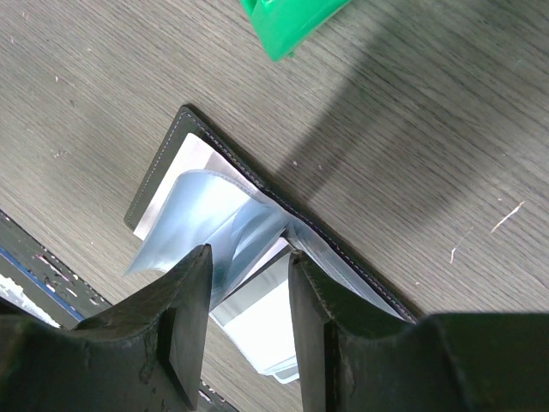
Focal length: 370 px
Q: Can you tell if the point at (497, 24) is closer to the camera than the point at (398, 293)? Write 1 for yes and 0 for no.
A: 1
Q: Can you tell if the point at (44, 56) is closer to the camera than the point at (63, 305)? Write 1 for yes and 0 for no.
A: 1
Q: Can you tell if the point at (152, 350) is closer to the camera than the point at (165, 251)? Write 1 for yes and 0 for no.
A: 1
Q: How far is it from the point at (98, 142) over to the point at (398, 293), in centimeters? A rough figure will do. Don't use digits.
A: Nineteen centimetres
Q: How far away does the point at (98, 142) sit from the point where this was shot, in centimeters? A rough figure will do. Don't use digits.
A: Twenty-two centimetres
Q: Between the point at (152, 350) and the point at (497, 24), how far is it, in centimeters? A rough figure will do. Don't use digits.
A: Thirteen centimetres
